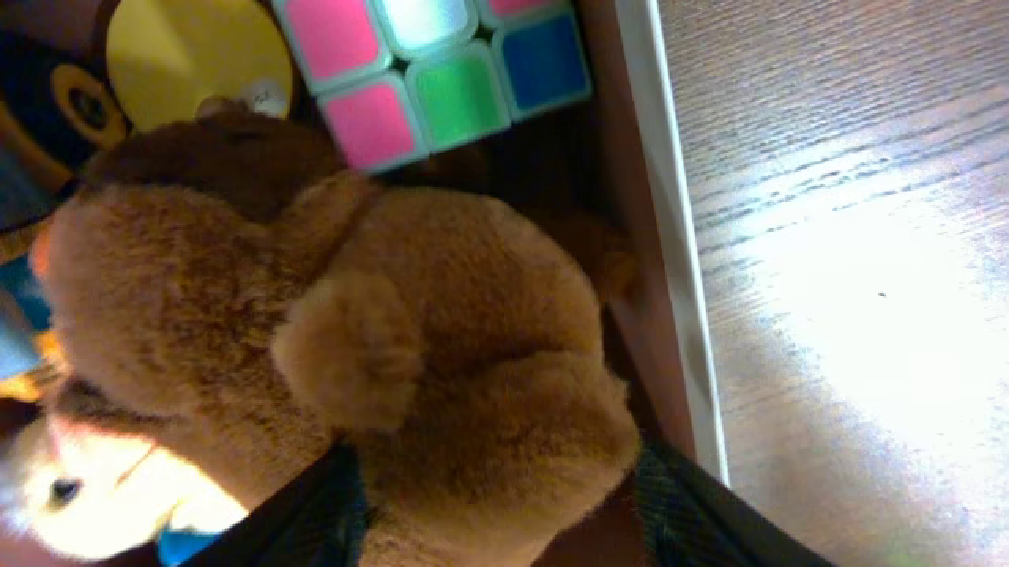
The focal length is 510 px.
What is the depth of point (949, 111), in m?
0.18
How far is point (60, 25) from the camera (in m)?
0.14
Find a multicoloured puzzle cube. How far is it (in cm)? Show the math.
Location: (429, 71)
Opposite edges: (308, 85), (590, 85)
Span in pixels = 590 - 308 = 282 px
Actual span: about 5.8 cm
Distance from the camera = focal length * actual span / span in pixels = 510 * 5.8 / 282 = 10.5 cm
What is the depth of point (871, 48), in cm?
16.8
